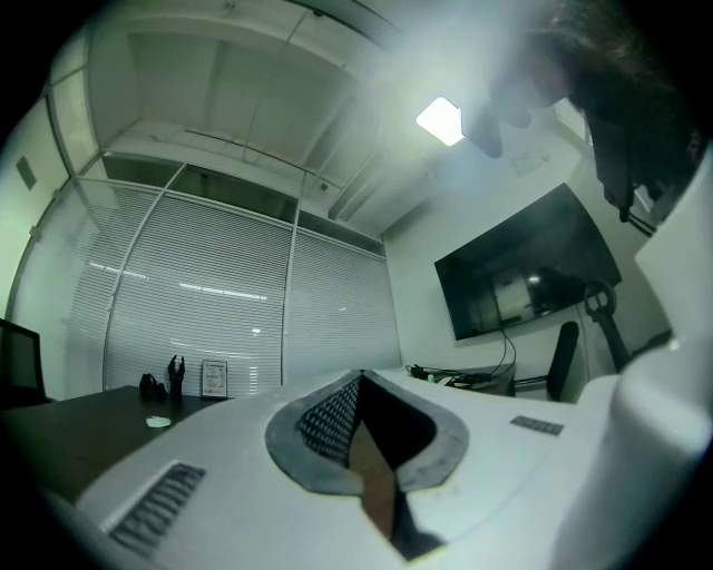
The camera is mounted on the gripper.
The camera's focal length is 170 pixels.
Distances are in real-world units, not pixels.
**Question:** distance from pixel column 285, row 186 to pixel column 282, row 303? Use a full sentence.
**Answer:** Taking depth into account, pixel column 285, row 186 and pixel column 282, row 303 are 138.8 cm apart.

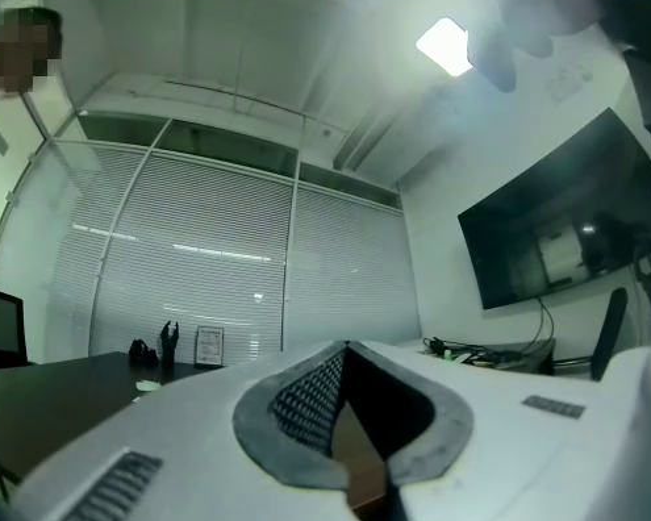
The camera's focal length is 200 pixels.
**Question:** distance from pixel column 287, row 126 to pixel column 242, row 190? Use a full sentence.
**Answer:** Taking depth into account, pixel column 287, row 126 and pixel column 242, row 190 are 100.3 cm apart.

